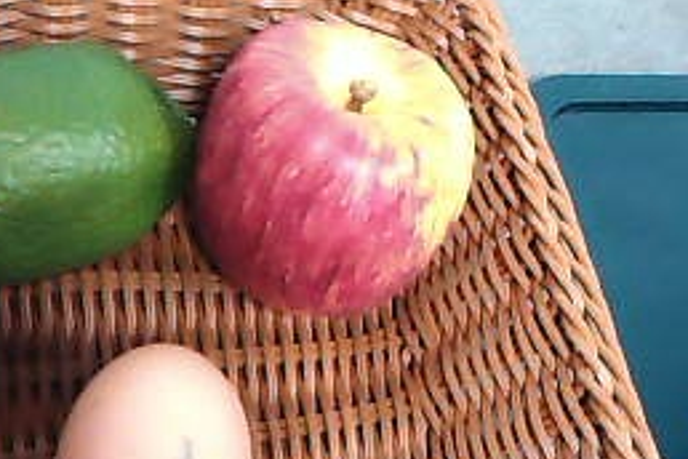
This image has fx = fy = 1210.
**If the egg at (158, 420) slid steadily leftward across the picture while the green fruit at (14, 166) stayed put, would their side-to-side gap shrink at first?**
Yes.

**If the aim is to nudge the apple at (334, 148) so it ends up nearer the green fruit at (14, 166), should the gripper contact the apple at (334, 148) on its right or left side from the camera's perspective?**
Right.

**If you scatter-plot the objects' pixel coordinates on matplotlib's default y-up axes without inverting them, which of the egg at (158, 420) or the green fruit at (14, 166) is plotted higher?**
The egg.

